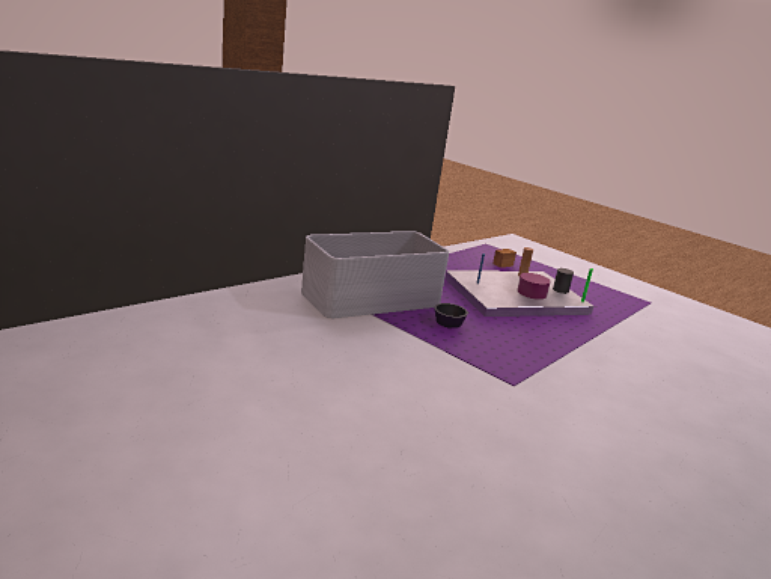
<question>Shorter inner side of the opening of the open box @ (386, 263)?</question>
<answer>about 4 in</answer>
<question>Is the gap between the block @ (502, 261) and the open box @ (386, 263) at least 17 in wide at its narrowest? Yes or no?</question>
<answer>no</answer>
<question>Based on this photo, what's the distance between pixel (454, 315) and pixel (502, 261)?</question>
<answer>about 12 in</answer>
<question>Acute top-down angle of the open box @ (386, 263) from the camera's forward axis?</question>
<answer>about 58 degrees</answer>
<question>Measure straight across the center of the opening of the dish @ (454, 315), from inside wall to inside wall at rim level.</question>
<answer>about 2 in</answer>
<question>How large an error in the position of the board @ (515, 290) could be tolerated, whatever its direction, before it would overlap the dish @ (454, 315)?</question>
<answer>about 2 in</answer>
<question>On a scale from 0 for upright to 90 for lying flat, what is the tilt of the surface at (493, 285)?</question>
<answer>about 90 degrees</answer>
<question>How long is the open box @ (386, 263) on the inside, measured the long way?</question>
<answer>about 8 in</answer>
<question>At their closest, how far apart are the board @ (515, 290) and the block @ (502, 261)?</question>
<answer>about 2 in</answer>
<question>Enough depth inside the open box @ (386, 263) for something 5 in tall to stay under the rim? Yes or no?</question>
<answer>no</answer>
